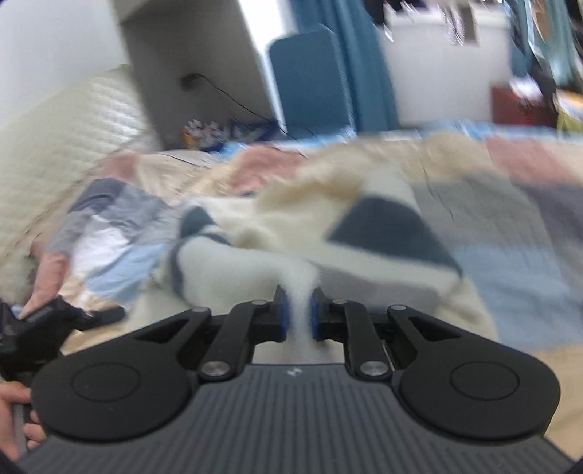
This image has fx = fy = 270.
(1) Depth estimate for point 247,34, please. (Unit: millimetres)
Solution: approx. 1092 millimetres
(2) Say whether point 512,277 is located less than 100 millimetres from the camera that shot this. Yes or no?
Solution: no
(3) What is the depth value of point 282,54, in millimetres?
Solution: approx. 1159 millimetres
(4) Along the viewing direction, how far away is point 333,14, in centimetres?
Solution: approx. 149.4 centimetres
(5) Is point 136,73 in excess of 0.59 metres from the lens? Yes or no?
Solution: yes
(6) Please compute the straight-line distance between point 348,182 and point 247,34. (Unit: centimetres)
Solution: approx. 114.6 centimetres
